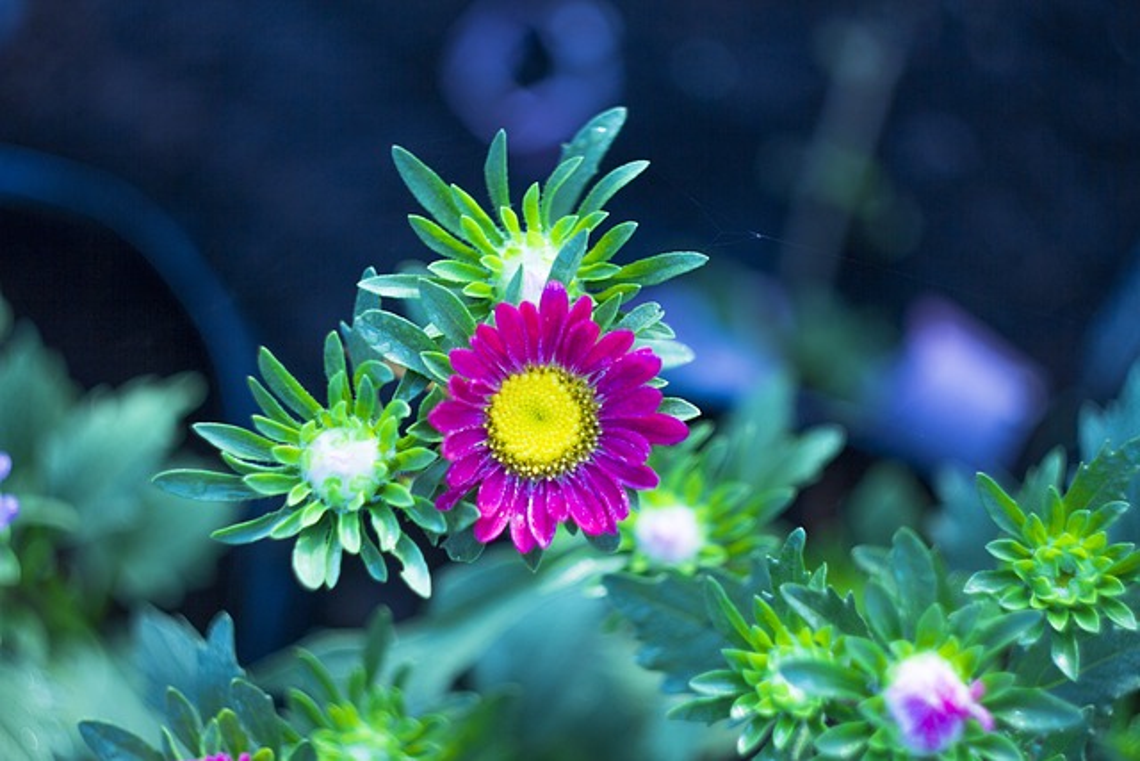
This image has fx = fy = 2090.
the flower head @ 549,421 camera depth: 40.9 cm
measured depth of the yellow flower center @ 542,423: 41.0 cm
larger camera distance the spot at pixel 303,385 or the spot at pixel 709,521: the spot at pixel 709,521
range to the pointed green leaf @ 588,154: 42.5 cm
